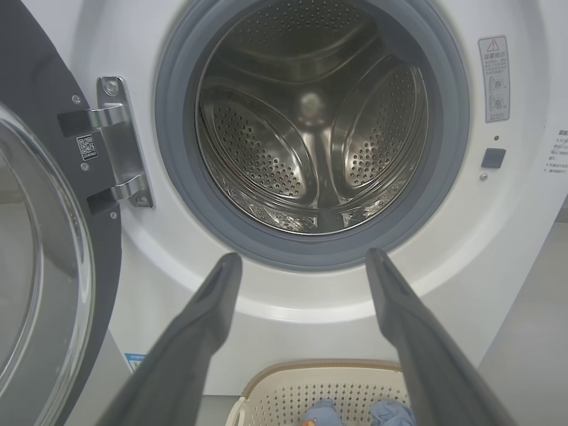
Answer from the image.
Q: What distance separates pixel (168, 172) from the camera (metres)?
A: 0.348 m
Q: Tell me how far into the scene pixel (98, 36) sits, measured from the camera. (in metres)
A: 0.290 m
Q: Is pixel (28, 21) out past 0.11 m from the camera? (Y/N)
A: Y
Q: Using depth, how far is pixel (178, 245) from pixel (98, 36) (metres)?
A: 0.235 m
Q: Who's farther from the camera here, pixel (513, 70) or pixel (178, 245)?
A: Pixel (178, 245)
